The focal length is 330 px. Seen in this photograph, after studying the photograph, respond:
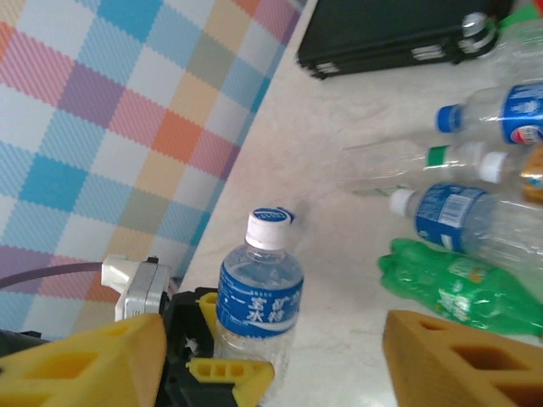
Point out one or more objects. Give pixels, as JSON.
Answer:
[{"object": "upright clear blue-labelled plastic bottle", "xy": [259, 292]}]

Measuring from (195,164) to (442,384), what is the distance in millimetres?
718

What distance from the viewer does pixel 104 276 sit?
25.4cm

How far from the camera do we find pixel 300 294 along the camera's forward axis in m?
0.251

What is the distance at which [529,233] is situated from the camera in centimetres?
26.0

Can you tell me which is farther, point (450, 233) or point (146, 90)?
point (146, 90)

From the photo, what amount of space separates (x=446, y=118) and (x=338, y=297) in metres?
0.251

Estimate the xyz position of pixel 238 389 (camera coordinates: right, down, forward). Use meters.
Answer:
(-0.020, 0.127, 0.228)

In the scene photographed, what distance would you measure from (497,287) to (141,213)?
0.631 m

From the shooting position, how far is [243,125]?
30.80 inches

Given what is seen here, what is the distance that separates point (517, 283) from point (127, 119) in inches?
25.20

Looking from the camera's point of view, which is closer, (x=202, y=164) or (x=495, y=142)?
(x=495, y=142)

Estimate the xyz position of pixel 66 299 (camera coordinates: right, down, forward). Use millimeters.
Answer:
(-407, 193, 669)

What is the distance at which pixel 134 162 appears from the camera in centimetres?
66.6

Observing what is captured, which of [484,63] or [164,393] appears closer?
[164,393]

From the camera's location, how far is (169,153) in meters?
0.700

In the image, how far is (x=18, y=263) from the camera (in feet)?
1.977

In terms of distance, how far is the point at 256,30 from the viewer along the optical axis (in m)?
0.732
